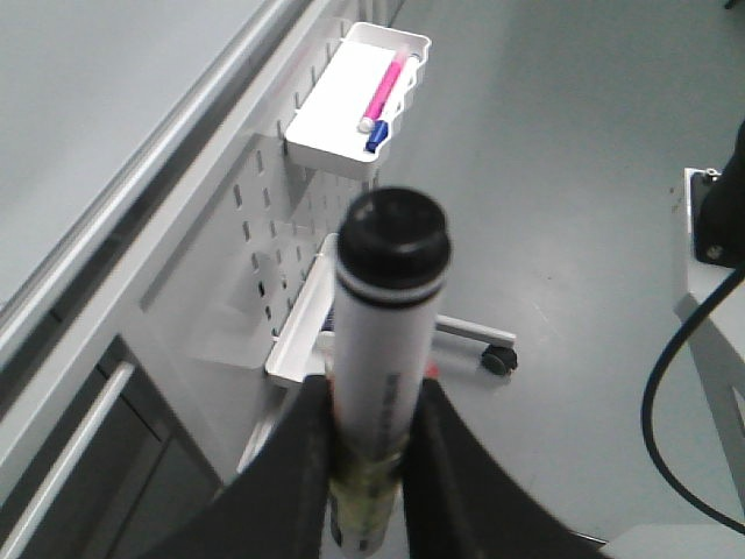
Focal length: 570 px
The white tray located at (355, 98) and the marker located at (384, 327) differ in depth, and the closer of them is the marker.
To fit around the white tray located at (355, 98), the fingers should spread 9.2 centimeters.
